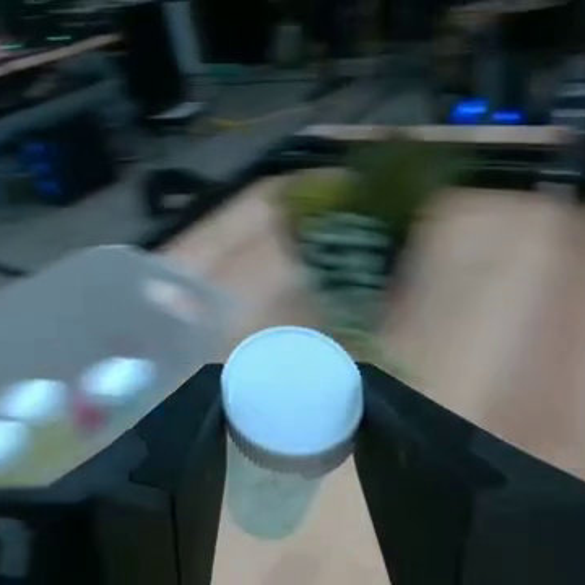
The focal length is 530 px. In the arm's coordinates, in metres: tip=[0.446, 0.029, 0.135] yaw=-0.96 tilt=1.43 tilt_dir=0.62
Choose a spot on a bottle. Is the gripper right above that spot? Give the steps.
Bottle: pixel (290, 390)
Spot straight below the gripper: (295, 390)
Error right in the picture ≈ -0.001 m
Error up in the picture ≈ -0.012 m
Picture right, in the arm's axes = (cos(yaw), sin(yaw)) = (cos(-0.96), sin(-0.96)) = (0.574, -0.819)
Picture up, in the arm's axes = (-sin(yaw), cos(yaw)) = (0.819, 0.574)
Move = error right × picture right + error up × picture up = -0.001 × (0.574, -0.819) + (-0.012) × (0.819, 0.574) = (-0.010, -0.006) m
Target = tip + move = (0.446, 0.029) + (-0.010, -0.006) = (0.436, 0.023) m
Length of the move = √((-0.010)² + (-0.006)²) = 0.012 m
Lined up (within 0.02 m)? 0.012 < 0.02, so yes
